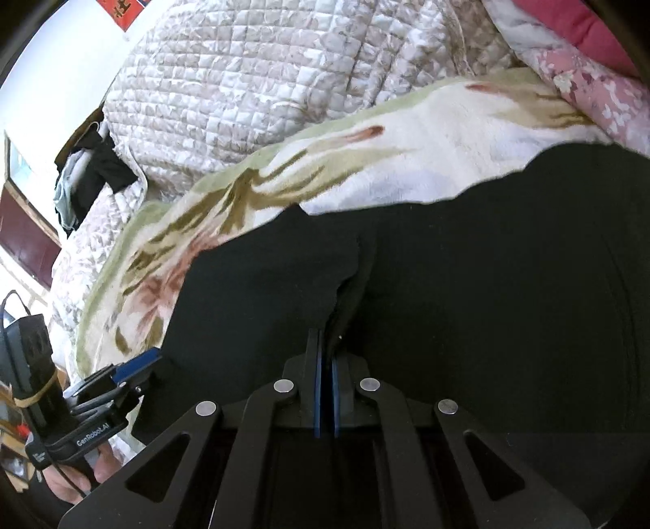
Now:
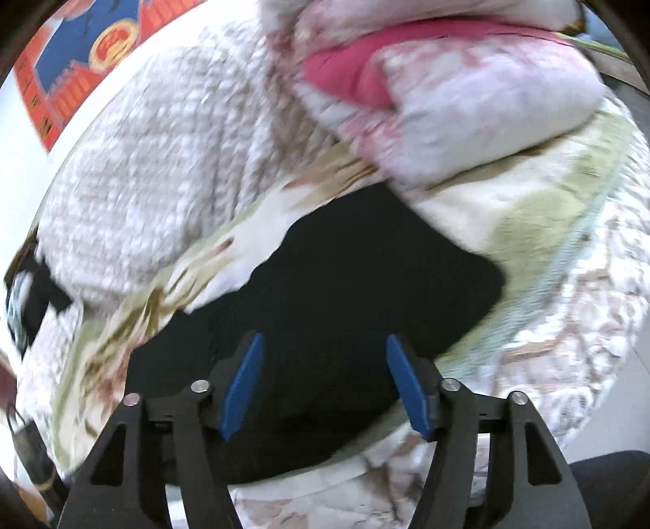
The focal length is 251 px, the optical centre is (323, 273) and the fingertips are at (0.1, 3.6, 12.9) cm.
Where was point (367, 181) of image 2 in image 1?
[592, 133]
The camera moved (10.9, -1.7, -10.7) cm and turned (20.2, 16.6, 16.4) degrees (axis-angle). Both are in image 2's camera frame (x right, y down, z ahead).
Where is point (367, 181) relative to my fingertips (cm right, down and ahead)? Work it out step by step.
Match in image 1: (592, 133)
Lens distortion: too large to triangulate
Depth ≈ 32.0 cm
Right of the camera ≈ 6.0 cm
Down from the camera ≈ -12.4 cm
Offset = (right, down, depth) - fingertips = (6.0, -12.4, 32.0) - (0.1, 3.6, 12.9) = (5.9, -16.0, 19.1) cm
If I closed now, would that point be between the fingertips? no
